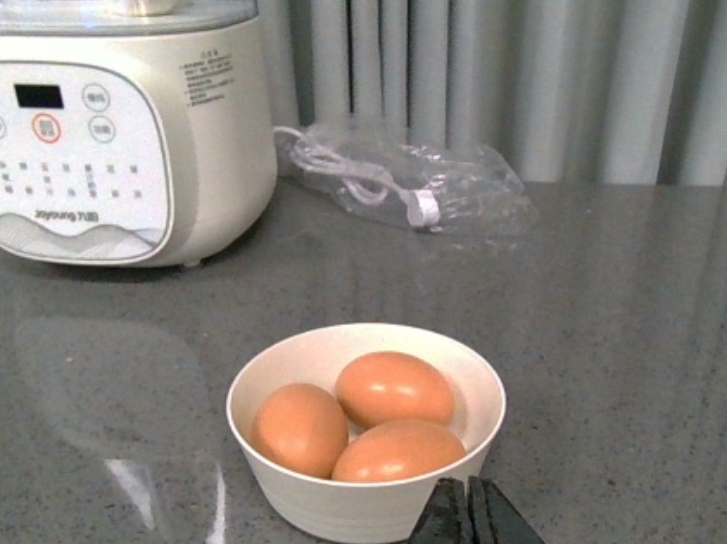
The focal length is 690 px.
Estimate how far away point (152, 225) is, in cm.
46.2
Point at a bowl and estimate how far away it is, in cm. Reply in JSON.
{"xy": [339, 512], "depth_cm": 26.3}
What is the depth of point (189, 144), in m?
0.453
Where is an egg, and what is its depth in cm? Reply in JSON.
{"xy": [408, 448], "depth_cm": 27.2}
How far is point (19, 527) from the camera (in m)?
0.294
